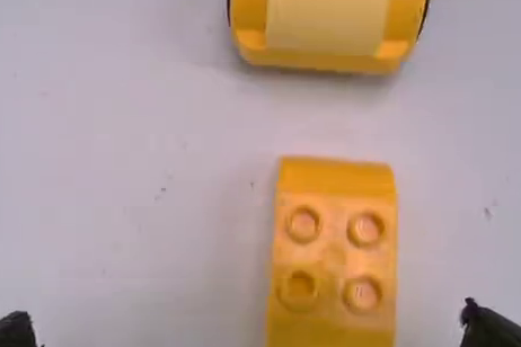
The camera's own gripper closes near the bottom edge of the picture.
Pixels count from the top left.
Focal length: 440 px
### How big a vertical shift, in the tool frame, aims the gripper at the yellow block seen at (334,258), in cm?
up: 0.5 cm

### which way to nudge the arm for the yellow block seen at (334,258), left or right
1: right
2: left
1

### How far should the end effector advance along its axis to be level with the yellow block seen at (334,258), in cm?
2.0 cm

